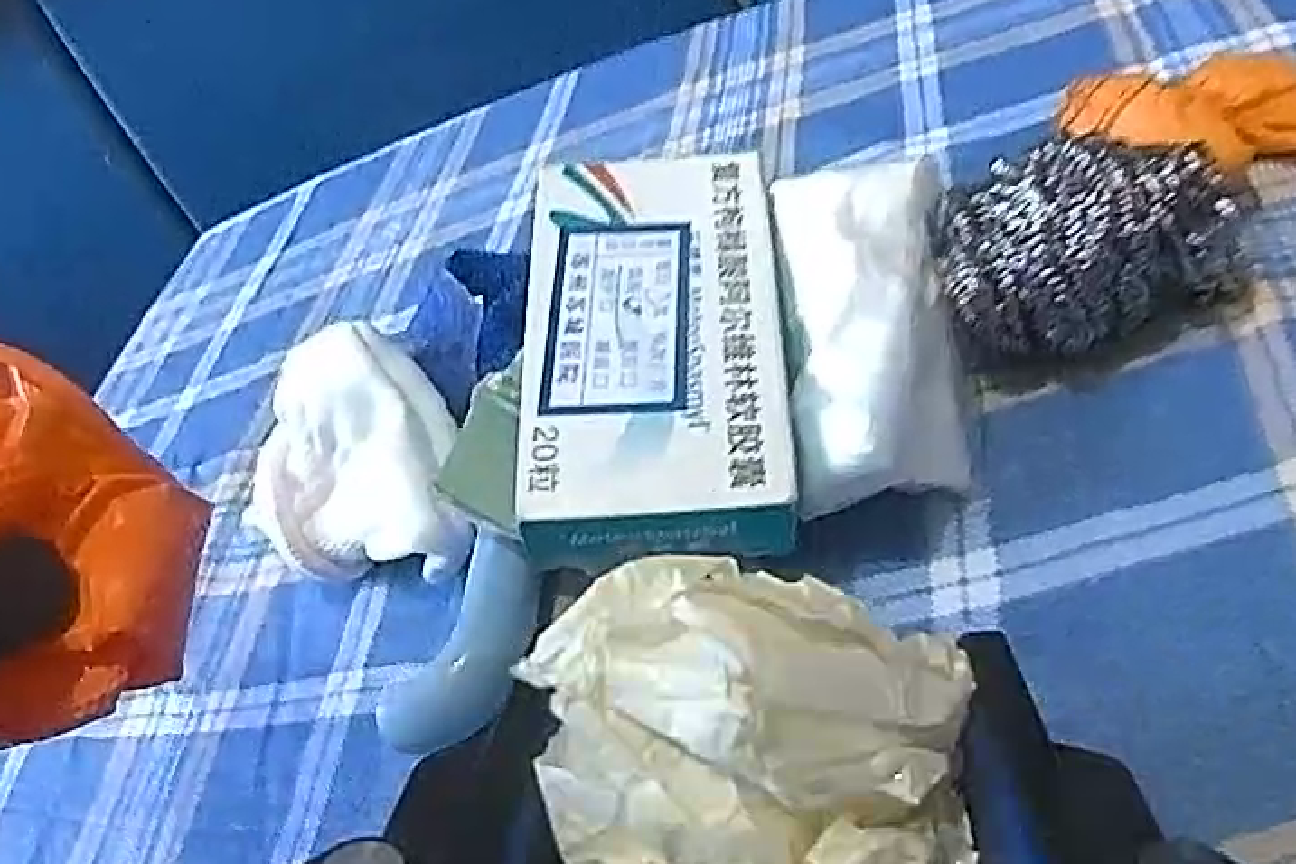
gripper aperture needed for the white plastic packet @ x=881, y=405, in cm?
3.0 centimeters.
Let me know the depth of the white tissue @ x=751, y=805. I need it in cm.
9.4 centimeters.
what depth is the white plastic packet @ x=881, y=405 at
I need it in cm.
19.8 centimeters.
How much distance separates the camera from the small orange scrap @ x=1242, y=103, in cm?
24.5 centimeters.
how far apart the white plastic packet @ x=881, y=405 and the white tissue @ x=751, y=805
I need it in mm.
110 millimeters.
